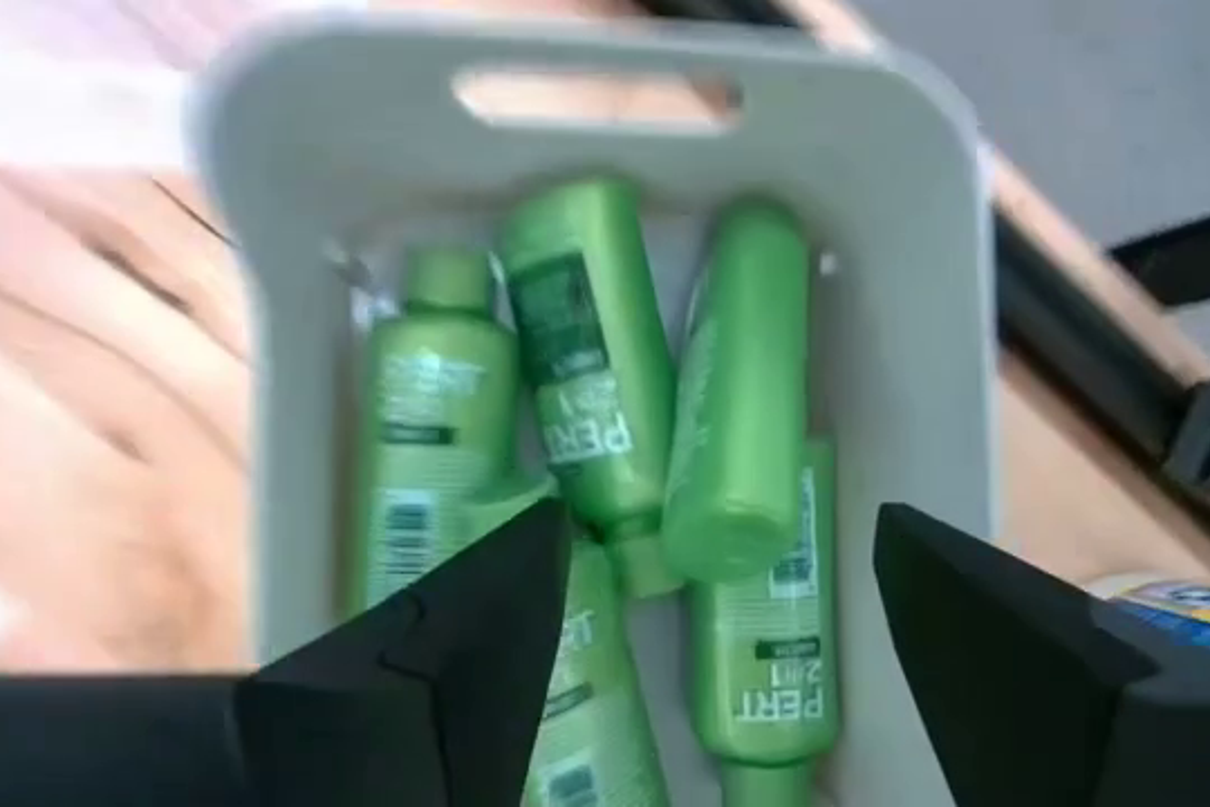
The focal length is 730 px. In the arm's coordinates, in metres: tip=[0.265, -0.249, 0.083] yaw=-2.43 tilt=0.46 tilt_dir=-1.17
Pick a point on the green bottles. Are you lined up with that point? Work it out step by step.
Green bottles: pixel (736, 449)
Going straight down, the gripper lands at: (677, 512)
Gap right in the picture ≈ 0.010 m
Gap up in the picture ≈ 0.013 m
Picture right, in the arm's axes = (cos(yaw), sin(yaw)) = (cos(-2.43), sin(-2.43)) = (-0.757, -0.653)
Picture up, in the arm's axes = (-sin(yaw), cos(yaw)) = (0.653, -0.757)
Move = gap right × picture right + gap up × picture up = 0.010 × (-0.757, -0.653) + 0.013 × (0.653, -0.757) = (0.001, -0.016) m
Target = tip + move = (0.265, -0.249) + (0.001, -0.016) = (0.266, -0.265) m
Distance to move = √(0.001² + (-0.016)²) = 0.016 m
Lined up (within 0.02 m)? 0.016 < 0.02, so yes
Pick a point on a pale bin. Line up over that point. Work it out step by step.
Pale bin: pixel (274, 337)
Going straight down, the gripper lands at: (677, 512)
Gap right in the picture ≈ -0.082 m
Gap up in the picture ≈ 0.035 m
Picture right, in the arm's axes = (cos(yaw), sin(yaw)) = (cos(-2.43), sin(-2.43)) = (-0.757, -0.653)
Picture up, in the arm's axes = (-sin(yaw), cos(yaw)) = (0.653, -0.757)
Move = gap right × picture right + gap up × picture up = -0.082 × (-0.757, -0.653) + 0.035 × (0.653, -0.757) = (0.085, 0.027) m
Target = tip + move = (0.265, -0.249) + (0.085, 0.027) = (0.350, -0.222) m
Distance to move = √(0.085² + 0.027²) = 0.089 m
Lined up to begin with (within 0.02 m)? 0.089 ≥ 0.02, so no
